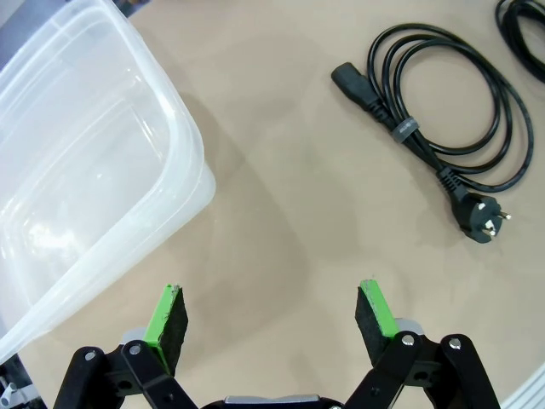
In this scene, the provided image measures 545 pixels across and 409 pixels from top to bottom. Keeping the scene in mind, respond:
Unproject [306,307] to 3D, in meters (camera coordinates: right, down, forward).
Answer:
(0.028, 0.078, 0.242)

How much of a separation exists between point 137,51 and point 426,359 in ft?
0.68

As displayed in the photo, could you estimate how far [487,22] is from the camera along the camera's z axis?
242 mm

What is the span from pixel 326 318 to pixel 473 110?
0.766ft

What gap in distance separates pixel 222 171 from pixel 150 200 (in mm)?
121

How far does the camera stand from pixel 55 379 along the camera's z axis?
10.58 inches

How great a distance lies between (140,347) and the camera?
9.2cm

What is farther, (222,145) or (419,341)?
(222,145)

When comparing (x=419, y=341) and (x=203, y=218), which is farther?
(x=203, y=218)

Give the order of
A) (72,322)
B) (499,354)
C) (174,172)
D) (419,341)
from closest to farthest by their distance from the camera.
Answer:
(419,341), (174,172), (499,354), (72,322)

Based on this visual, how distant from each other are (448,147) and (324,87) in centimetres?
12.1

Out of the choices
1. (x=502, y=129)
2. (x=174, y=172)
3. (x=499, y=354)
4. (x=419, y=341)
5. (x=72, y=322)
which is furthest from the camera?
(x=72, y=322)

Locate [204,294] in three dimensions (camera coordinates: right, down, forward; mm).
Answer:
(-57, 72, 254)

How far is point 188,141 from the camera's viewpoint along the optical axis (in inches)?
5.83

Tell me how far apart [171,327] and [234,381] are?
0.16 metres

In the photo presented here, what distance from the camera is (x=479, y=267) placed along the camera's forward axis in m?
0.22

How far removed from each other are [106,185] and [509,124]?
397 millimetres

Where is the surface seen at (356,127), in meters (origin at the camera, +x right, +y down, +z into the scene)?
(0.073, -0.071, 0.251)

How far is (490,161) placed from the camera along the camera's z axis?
22.5 cm

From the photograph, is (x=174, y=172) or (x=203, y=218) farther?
(x=203, y=218)

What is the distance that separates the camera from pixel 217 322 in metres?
0.25

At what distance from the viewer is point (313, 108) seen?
25.7 cm

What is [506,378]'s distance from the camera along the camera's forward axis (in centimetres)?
20.5
